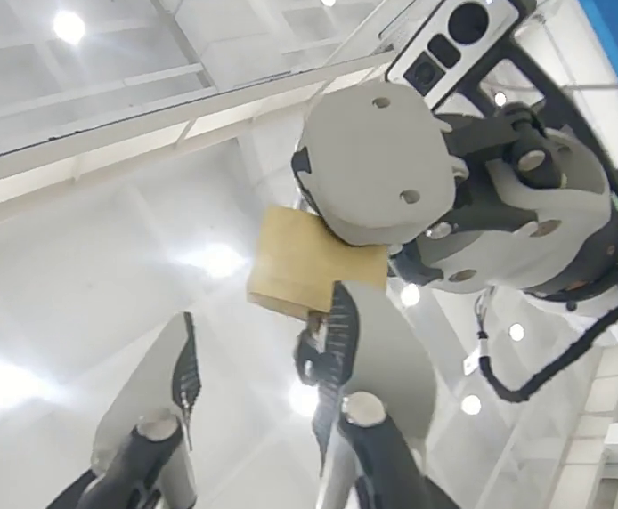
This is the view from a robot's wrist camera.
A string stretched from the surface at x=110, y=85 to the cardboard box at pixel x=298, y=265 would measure 11.8 ft.
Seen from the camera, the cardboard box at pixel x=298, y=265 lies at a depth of 0.5 ft.
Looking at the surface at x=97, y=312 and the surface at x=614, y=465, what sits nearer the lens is the surface at x=97, y=312.
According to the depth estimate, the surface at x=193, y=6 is 12.6 ft from the camera.
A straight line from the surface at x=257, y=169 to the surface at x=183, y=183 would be 2.4 ft long.
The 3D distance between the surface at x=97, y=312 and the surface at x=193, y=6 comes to 9.2 ft.
